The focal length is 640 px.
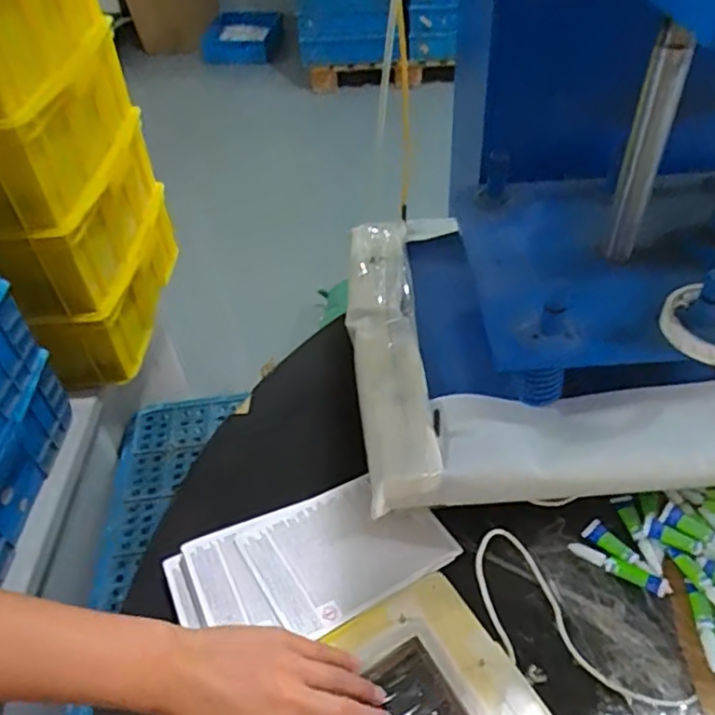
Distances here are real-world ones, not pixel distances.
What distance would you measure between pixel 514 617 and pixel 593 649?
65mm

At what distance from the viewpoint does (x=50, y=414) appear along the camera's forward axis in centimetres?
89.1

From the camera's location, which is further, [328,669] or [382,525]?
[382,525]

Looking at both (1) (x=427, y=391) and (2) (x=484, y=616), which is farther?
(1) (x=427, y=391)

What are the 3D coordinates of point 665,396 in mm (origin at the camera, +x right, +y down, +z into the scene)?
(271, 35, 546)

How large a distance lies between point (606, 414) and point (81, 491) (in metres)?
0.77

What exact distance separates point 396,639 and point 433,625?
0.099ft

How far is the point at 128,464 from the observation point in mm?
1059

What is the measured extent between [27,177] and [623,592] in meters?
0.77

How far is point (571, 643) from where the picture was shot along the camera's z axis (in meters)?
0.50

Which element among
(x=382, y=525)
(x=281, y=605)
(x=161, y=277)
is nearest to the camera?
(x=281, y=605)

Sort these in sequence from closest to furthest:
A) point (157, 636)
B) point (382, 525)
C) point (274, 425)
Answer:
point (157, 636)
point (382, 525)
point (274, 425)

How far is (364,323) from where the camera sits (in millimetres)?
674

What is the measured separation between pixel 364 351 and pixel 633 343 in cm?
25.8

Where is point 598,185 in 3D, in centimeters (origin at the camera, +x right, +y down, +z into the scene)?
(26.3, -18.8, 68.5)

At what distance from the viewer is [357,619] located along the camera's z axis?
493 mm

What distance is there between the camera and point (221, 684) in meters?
0.40

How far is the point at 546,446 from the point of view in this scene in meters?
0.53

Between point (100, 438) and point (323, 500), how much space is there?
22.62 inches

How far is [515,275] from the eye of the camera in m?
0.59

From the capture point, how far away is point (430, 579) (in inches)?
19.89

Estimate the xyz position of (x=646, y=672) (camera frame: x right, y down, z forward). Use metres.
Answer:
(0.222, 0.241, 0.472)

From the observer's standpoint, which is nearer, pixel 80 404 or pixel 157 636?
pixel 157 636
